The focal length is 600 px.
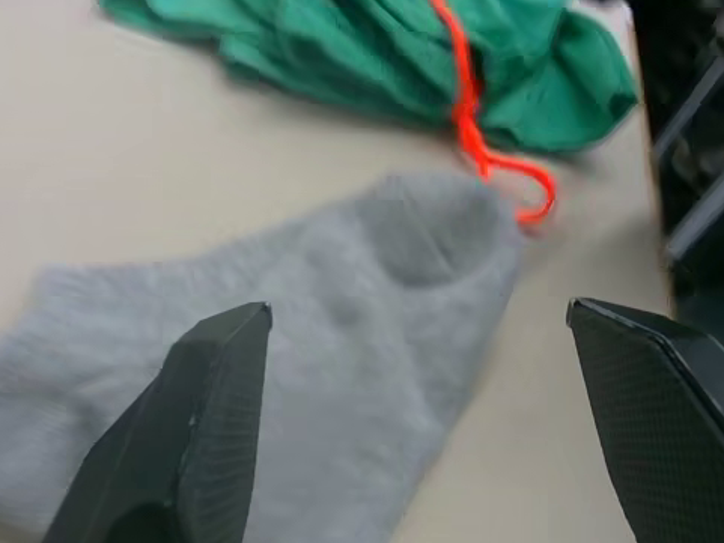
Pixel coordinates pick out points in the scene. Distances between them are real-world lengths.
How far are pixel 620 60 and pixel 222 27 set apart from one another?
8.80 inches

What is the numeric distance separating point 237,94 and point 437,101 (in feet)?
0.332

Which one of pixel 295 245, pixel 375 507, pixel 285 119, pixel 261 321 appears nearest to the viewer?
pixel 261 321

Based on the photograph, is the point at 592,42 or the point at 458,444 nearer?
the point at 458,444

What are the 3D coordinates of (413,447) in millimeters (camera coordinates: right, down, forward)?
(14, 50, 170)

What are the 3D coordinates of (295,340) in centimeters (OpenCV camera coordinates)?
(-2.1, 2.1, 18.3)

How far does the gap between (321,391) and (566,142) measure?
0.217 meters

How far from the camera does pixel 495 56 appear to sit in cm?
31.0

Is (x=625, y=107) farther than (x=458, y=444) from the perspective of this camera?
Yes

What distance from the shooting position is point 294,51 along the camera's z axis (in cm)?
30.5

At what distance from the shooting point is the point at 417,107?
0.302 meters

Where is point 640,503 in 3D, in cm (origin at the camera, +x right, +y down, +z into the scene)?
(3.5, 2.9, 7.5)

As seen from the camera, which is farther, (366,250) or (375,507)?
(366,250)

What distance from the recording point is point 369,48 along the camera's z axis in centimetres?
30.3

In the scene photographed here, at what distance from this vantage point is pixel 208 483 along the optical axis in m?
0.063

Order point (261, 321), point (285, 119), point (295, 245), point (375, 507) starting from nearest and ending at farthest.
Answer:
point (261, 321) → point (375, 507) → point (295, 245) → point (285, 119)

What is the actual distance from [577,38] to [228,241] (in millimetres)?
247

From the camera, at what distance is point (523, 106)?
0.315m

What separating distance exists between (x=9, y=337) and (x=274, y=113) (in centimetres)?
16.0

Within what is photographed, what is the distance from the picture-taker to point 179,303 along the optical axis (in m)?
0.185

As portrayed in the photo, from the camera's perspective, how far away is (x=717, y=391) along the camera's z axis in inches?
2.57

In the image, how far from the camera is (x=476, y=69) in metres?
0.318

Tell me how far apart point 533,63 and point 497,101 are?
31 millimetres
